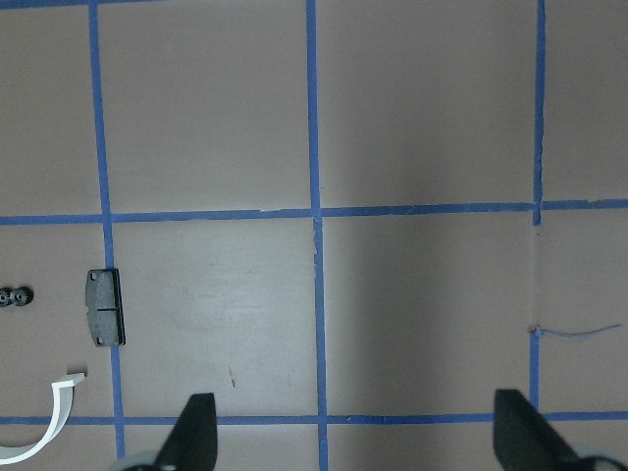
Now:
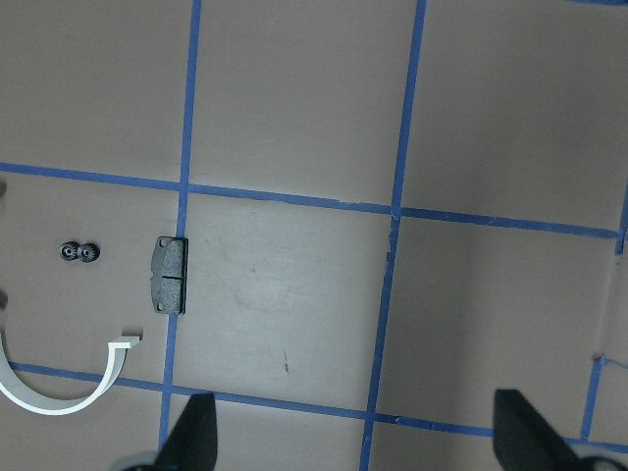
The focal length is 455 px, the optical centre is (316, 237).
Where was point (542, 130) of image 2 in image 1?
[444, 116]
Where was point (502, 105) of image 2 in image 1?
[403, 96]
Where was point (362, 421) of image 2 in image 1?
[315, 425]
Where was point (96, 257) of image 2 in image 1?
[30, 300]
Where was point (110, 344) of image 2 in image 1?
[53, 385]
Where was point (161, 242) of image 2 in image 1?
[92, 276]
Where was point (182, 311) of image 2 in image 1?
[122, 341]
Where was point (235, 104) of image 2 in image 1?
[144, 130]
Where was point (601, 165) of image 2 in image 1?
[506, 141]
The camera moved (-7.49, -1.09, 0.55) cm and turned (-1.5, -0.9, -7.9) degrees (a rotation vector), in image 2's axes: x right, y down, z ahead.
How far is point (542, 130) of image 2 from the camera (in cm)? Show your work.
Same point in image 1: (444, 116)
Lens distortion: small
With the camera's turn undone = (444, 116) rotated by (1.5, 0.9, 7.9) degrees = (469, 122)
Disparity in x = 469 - 542 = -73 px
Pixels from centre = 469 - 316 = 153 px
Depth = (focal length * move right - pixels from centre * move ahead) / disparity = (455 * (-7.49) - 153 * 0.55) / (-73) = (-3407.95 - 84.15) / (-73) = -3492.1 / (-73) = 47.8 cm
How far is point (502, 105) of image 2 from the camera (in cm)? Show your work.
Same point in image 1: (403, 96)
Lens distortion: small
With the camera's turn undone = (403, 96) rotated by (1.5, 0.9, 7.9) degrees = (431, 96)
Disparity in x = 431 - 502 = -71 px
Pixels from centre = 431 - 316 = 115 px
Depth = (focal length * move right - pixels from centre * move ahead) / disparity = (455 * (-7.49) - 115 * 0.55) / (-71) = (-3407.95 - 63.25) / (-71) = -3471.2 / (-71) = 48.9 cm
